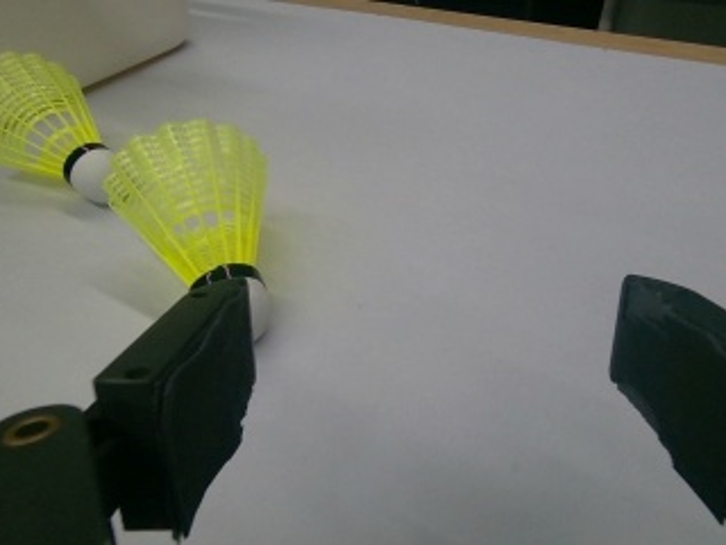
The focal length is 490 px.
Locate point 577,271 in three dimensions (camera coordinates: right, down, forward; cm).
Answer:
(9.0, 0.0, 20.3)

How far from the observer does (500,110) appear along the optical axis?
0.31 metres

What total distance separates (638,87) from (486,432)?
11.07 inches

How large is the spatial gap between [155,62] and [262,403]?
336 millimetres

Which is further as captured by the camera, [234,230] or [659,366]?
[234,230]

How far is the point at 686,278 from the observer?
19.5 cm

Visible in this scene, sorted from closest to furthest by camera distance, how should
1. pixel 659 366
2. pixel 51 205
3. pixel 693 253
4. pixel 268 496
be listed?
pixel 659 366
pixel 268 496
pixel 693 253
pixel 51 205

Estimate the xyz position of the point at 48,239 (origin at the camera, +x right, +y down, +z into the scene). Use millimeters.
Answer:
(-149, -16, 242)

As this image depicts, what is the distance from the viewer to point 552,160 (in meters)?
0.26

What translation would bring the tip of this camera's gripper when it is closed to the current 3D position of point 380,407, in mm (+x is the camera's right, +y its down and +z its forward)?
(-10, 39, 53)

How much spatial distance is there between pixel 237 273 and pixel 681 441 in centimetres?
14.2

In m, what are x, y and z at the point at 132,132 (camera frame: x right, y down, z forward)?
(-0.143, -0.087, 0.315)

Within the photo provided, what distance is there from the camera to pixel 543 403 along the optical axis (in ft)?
0.53

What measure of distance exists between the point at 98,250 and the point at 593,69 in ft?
1.10

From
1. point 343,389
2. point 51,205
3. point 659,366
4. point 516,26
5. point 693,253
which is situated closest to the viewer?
point 659,366

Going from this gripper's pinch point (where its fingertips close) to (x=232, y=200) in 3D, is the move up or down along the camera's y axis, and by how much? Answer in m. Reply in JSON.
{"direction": "up", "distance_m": 0.033}

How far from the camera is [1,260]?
0.23 metres

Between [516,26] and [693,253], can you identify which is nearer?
[693,253]

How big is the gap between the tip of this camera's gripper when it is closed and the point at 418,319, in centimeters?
8.0

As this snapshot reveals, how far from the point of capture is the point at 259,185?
0.21m

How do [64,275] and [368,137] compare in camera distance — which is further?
[368,137]

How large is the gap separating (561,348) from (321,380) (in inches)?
3.44

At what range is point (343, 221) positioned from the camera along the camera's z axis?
23.7 cm

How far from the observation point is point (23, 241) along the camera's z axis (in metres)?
0.24

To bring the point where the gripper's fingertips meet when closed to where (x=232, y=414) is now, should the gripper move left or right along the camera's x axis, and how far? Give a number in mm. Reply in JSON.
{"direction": "left", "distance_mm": 38}

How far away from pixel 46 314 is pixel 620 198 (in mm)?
262

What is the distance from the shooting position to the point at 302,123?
309 millimetres
